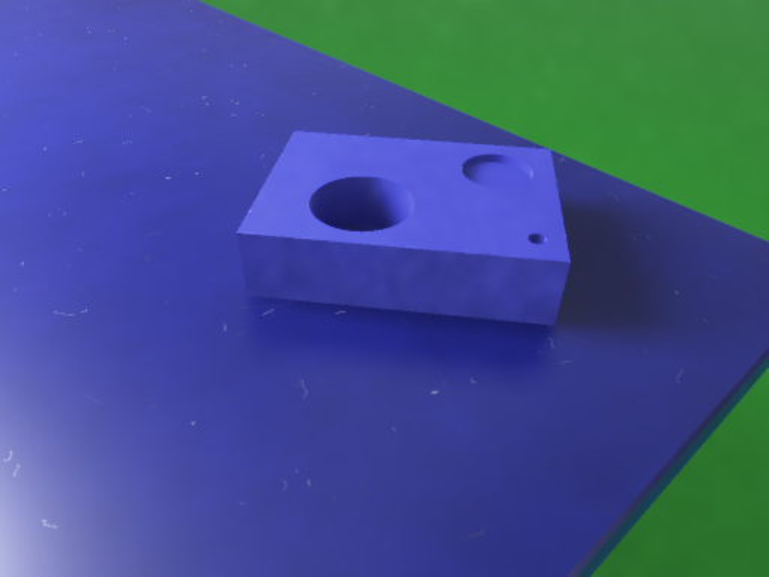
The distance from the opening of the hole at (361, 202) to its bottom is 3.0 centimetres.
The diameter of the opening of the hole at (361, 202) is 5.2 centimetres.
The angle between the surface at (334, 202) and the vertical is 0 degrees.
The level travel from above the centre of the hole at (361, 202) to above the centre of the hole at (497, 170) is 7.9 centimetres.
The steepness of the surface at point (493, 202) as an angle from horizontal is 0 degrees.
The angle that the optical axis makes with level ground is 39 degrees.
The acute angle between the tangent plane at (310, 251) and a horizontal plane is 90 degrees.
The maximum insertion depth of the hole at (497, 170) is 0.5 centimetres.
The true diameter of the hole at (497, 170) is 3.8 centimetres.
